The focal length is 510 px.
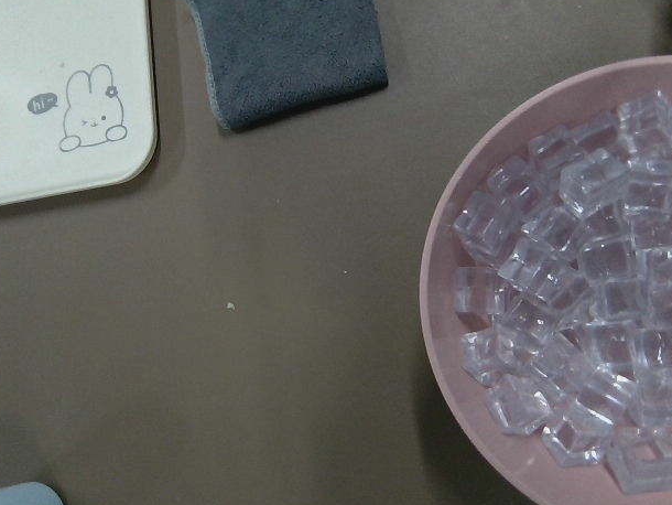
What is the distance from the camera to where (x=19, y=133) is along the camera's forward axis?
0.41m

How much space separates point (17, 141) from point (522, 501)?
0.45 metres

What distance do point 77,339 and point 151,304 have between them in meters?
0.07

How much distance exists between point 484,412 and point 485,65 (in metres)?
0.21

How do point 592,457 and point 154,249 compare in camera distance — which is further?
point 154,249

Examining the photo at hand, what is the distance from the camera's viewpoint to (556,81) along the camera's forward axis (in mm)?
316

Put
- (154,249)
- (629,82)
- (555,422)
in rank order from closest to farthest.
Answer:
1. (629,82)
2. (555,422)
3. (154,249)

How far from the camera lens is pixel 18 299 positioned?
0.40 m

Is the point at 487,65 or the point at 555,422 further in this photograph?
the point at 487,65

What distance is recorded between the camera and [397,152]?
33.6 centimetres

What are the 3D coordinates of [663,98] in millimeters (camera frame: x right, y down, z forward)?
(150, -71, 232)

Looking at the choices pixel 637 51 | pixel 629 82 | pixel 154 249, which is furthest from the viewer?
pixel 154 249

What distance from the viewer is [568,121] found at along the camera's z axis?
0.804 ft

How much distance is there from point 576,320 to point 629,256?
1.59 inches

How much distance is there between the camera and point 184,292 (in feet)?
1.20

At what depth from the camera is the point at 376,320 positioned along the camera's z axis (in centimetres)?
33.0

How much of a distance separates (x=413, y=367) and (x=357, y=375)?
0.121ft

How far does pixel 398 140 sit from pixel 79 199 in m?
0.25

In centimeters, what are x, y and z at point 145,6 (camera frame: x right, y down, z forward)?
(-14.5, -18.8, 38.7)

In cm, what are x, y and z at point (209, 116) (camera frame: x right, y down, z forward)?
(-9.2, -9.9, 37.1)

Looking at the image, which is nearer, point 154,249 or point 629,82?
point 629,82

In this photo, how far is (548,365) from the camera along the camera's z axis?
255mm

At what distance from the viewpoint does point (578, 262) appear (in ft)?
0.84
